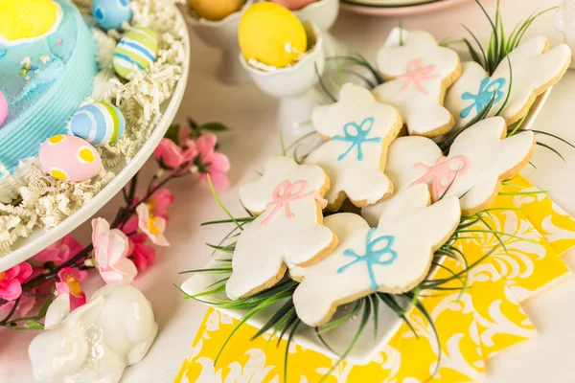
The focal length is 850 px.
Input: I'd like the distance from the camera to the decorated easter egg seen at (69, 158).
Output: It's about 62.8 centimetres away.
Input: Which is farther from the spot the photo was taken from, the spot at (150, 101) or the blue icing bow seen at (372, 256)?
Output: It's the spot at (150, 101).
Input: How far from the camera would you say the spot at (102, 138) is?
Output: Around 65.7 centimetres.
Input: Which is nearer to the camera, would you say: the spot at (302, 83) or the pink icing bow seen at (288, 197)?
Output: It looks like the pink icing bow seen at (288, 197) is nearer.
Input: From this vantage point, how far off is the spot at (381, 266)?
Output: 58.4 centimetres from the camera.
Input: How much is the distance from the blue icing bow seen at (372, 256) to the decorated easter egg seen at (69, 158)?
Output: I get 23.4 centimetres.
